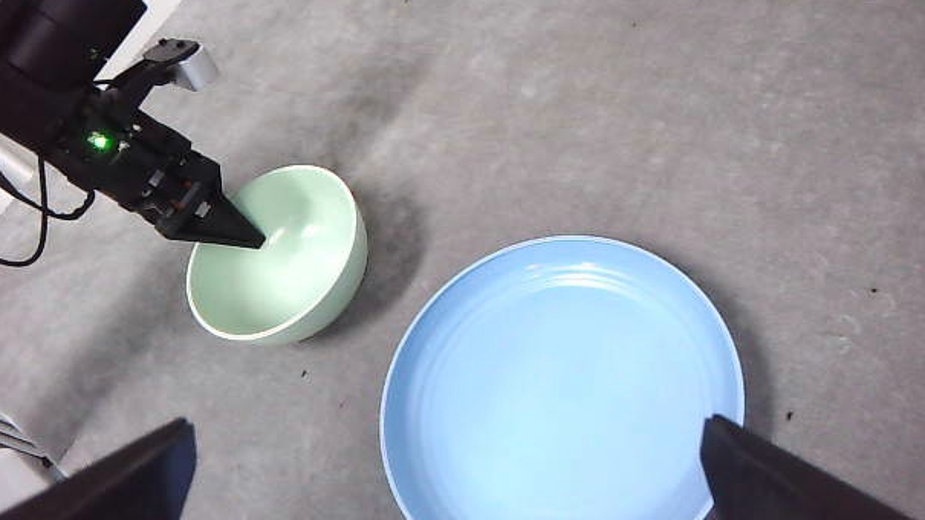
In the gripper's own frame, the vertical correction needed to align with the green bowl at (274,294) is 125 millimetres down.
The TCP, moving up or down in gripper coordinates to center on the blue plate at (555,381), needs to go 129 millimetres down.
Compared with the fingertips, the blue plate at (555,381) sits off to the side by 61 millimetres right.
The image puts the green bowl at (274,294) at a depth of 505 millimetres.
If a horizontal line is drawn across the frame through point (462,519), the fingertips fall above it.
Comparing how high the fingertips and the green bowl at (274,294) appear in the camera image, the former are lower.
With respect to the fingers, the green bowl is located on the left.
